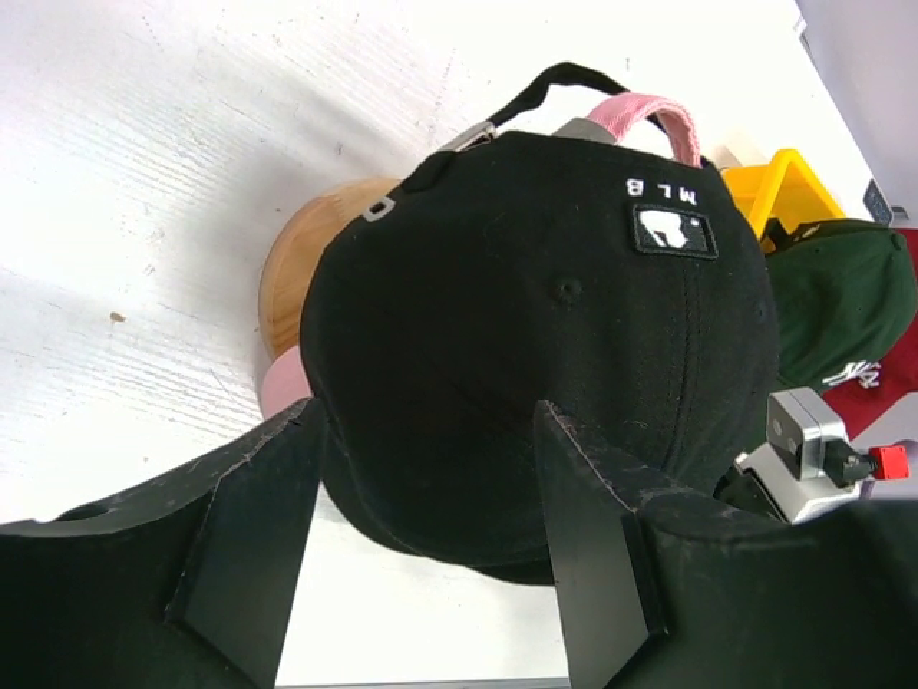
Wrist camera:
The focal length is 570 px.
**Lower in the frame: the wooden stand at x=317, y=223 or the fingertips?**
the fingertips

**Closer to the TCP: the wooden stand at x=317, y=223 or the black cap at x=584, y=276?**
the black cap

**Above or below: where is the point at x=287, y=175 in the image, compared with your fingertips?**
above

